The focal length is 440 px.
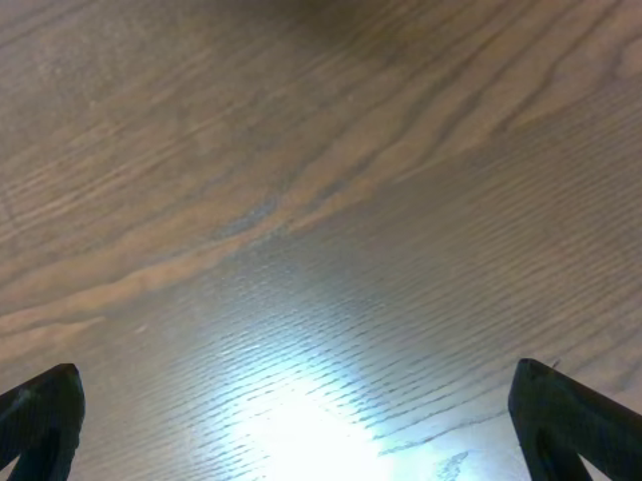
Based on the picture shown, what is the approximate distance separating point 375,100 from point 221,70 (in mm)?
100

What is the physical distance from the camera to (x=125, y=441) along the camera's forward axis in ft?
0.978

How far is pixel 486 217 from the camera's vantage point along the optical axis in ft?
0.911

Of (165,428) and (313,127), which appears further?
(165,428)

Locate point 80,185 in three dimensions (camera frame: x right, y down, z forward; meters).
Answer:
(-0.163, -0.038, 0.283)

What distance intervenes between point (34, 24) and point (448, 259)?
31.3 cm

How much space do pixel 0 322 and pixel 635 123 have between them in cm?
43.7

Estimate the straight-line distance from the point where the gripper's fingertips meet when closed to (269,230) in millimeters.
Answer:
194

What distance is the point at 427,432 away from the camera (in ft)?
0.954

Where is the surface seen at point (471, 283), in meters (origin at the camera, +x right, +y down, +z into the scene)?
(0.095, 0.028, 0.282)

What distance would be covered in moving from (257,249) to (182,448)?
0.151m

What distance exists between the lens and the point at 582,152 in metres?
0.273

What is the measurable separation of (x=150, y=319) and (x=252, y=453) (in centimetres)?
11.6

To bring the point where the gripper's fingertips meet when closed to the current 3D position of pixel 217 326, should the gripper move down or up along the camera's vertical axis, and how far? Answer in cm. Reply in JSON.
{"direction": "down", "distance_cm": 2.4}

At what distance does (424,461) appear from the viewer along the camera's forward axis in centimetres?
29.3

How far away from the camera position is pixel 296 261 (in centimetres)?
28.3

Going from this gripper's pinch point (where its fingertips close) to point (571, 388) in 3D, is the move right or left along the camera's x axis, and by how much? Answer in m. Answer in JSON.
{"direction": "right", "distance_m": 0.051}

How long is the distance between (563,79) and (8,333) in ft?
1.327

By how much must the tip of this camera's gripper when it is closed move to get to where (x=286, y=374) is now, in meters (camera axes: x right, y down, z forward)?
(-0.017, 0.056, 0.195)

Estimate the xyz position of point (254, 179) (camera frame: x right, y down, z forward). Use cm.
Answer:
(-4.3, -3.9, 28.0)

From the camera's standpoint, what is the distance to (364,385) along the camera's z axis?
28.9cm

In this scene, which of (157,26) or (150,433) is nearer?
(157,26)

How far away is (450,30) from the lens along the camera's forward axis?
0.269 metres

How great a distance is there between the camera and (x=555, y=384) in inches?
3.30
